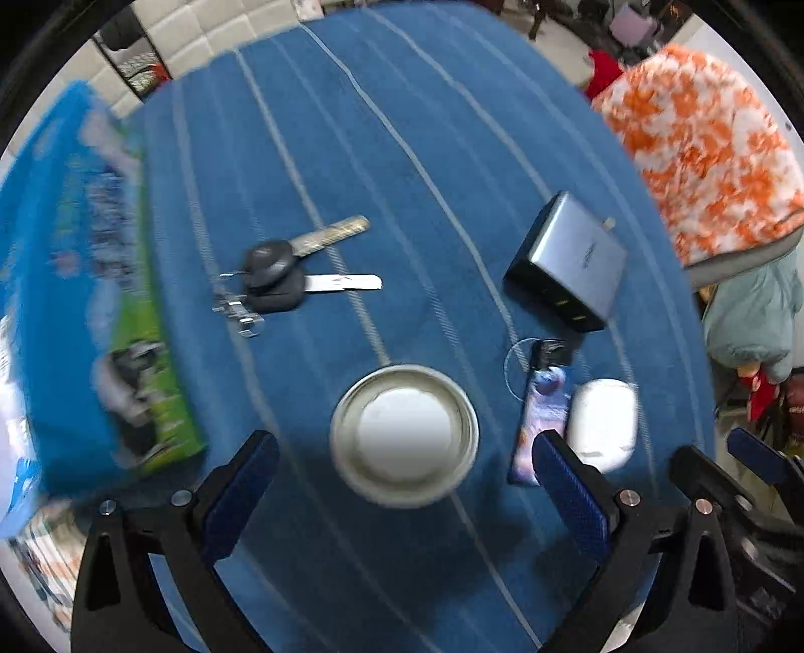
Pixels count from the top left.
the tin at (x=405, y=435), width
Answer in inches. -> approximately 3.0 inches
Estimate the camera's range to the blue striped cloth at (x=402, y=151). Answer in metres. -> approximately 0.176 metres
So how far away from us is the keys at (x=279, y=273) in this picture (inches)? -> approximately 5.9 inches
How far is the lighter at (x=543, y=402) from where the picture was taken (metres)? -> approximately 0.162 metres
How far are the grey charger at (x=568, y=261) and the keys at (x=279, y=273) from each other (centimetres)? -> approximately 15.6 centimetres
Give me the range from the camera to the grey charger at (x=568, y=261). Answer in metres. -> approximately 0.148 metres
